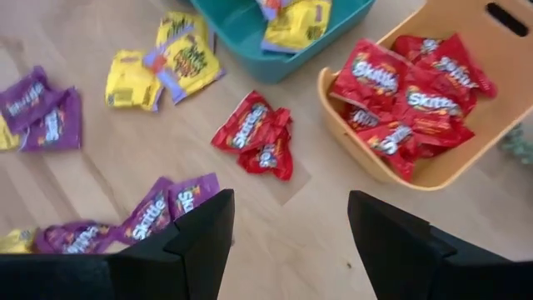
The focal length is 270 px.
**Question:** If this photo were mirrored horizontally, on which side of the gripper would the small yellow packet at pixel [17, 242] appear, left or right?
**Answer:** right

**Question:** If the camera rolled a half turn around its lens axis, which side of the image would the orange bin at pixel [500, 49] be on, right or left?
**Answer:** left

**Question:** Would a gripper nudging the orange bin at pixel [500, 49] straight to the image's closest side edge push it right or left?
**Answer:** right

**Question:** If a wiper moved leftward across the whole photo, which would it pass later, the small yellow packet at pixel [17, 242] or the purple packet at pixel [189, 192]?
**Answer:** the small yellow packet

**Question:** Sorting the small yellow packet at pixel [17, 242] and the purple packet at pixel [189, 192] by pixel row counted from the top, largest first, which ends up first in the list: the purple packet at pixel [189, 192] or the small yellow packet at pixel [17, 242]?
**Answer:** the small yellow packet

